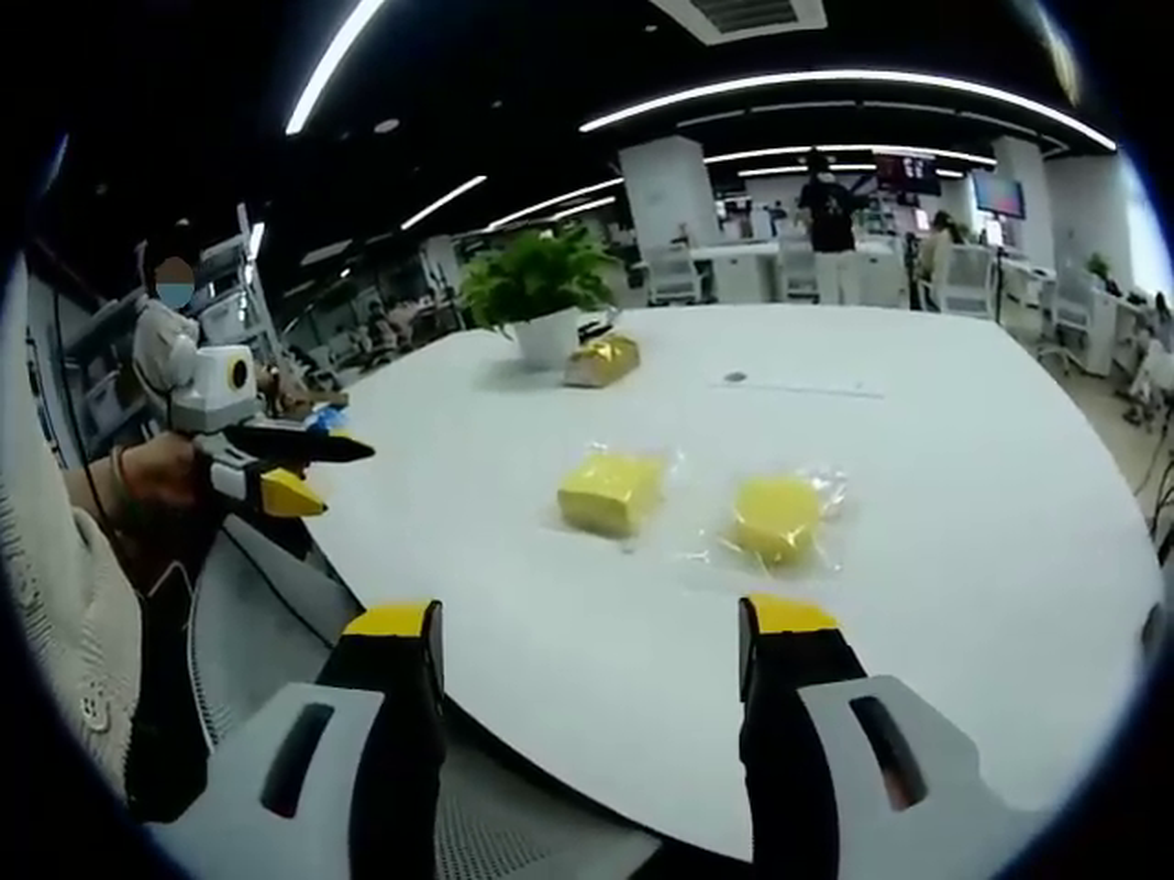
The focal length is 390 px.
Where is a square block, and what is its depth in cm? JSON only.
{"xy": [611, 492], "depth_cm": 35.9}
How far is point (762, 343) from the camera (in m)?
0.747
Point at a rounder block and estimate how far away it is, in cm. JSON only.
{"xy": [778, 516], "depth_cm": 28.1}
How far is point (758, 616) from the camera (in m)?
0.090
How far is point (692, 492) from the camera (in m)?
0.394
